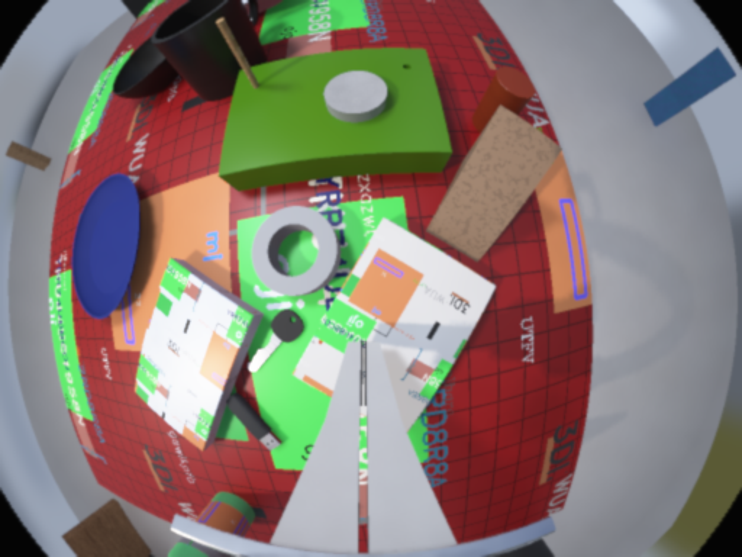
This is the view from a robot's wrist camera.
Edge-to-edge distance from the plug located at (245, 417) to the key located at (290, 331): 2.2 cm
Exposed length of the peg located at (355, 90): 0.9 cm
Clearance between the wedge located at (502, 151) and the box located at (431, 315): 1.0 cm
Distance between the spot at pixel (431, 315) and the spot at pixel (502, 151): 10.3 cm
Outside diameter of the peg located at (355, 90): 3.9 cm
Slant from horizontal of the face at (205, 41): 90 deg
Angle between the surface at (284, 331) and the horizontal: 1 deg
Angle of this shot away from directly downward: 3 deg
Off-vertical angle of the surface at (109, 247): 90 deg
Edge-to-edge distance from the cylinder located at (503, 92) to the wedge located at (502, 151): 3.3 cm
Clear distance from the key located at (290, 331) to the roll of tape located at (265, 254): 1.0 cm
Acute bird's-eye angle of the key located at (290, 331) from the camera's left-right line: 47 deg
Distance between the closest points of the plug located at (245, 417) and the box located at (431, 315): 5.0 cm
